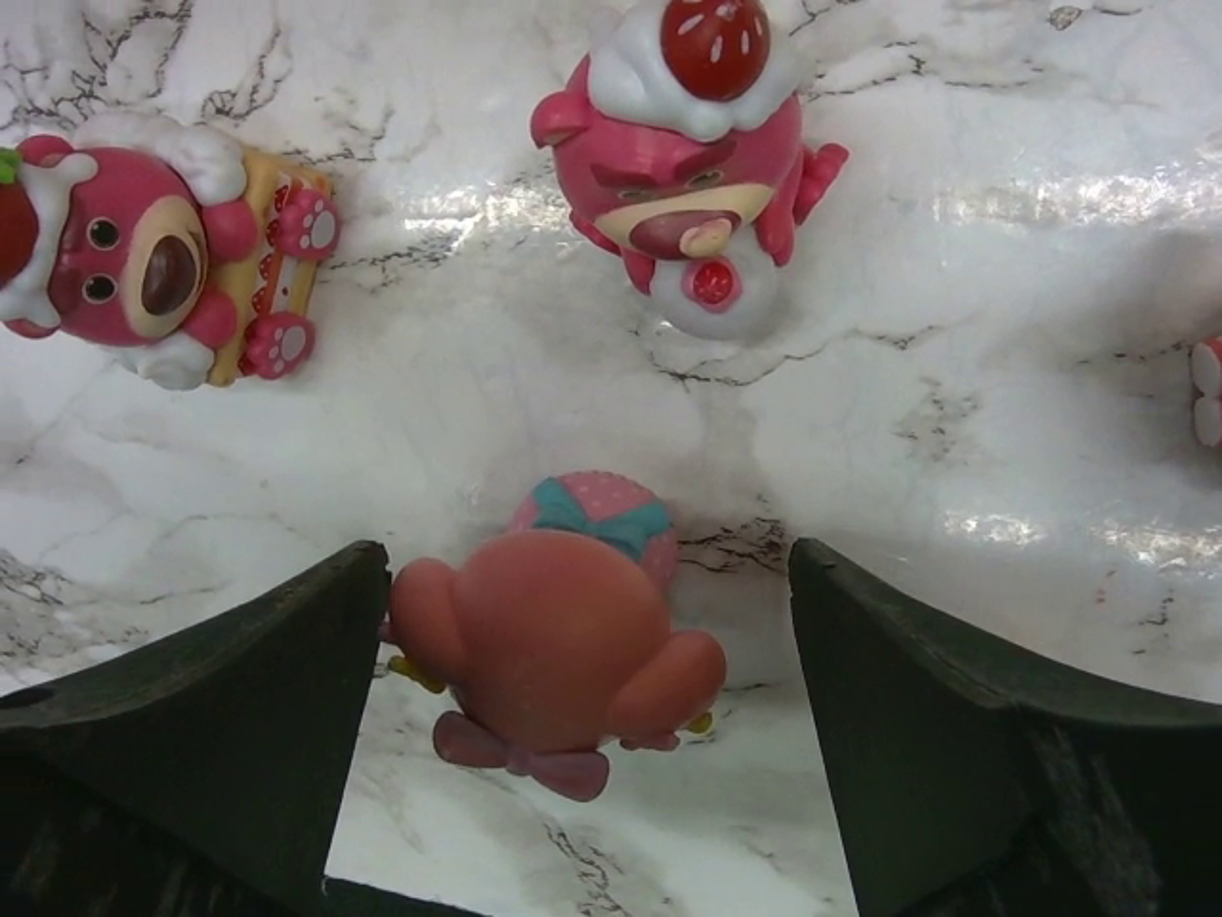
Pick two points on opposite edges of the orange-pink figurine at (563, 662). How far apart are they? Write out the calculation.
Actual size ≈ 4.3 cm
Opposite edges: (508, 531), (608, 769)
Apparent size = sqrt((608 - 508)^2 + (769 - 531)^2) = 258 px
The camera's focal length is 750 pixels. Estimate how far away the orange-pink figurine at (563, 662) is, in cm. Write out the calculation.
Distance = focal length * actual size / apparent size = 750 * 4.3 / 258 = 12.5 cm
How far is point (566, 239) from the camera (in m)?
0.157
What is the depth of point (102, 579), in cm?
20.8
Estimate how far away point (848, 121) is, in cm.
14.0
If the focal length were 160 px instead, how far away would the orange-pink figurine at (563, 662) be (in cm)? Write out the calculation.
Distance = focal length * actual size / apparent size = 160 * 4.3 / 258 = 2.7 cm
